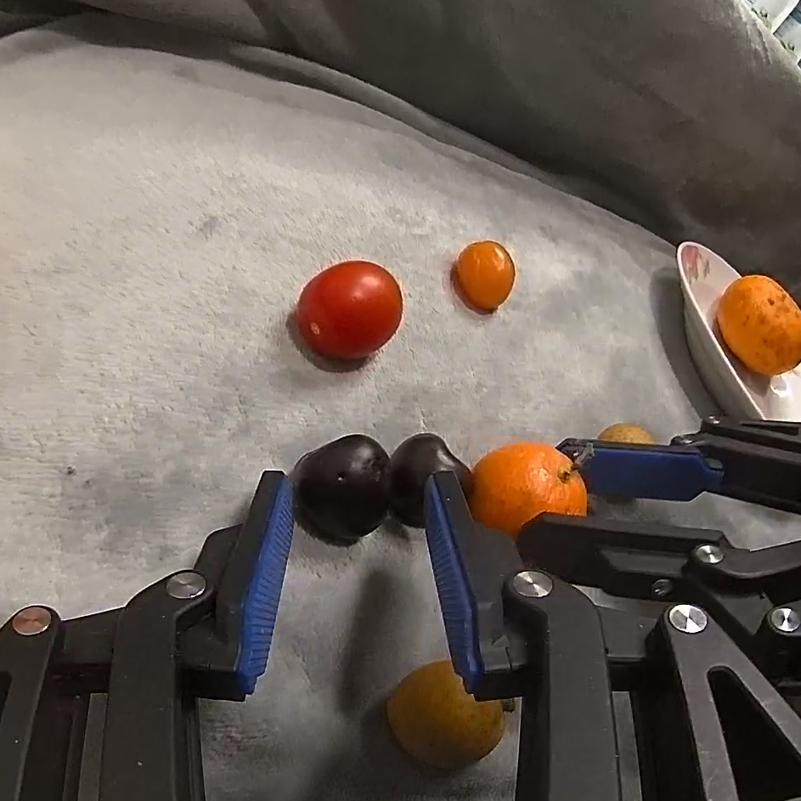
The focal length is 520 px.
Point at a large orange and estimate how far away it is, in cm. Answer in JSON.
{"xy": [522, 482], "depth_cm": 13.1}
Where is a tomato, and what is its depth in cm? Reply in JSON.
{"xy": [348, 313], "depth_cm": 15.1}
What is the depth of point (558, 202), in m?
0.305
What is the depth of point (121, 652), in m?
0.060
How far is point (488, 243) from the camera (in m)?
0.207
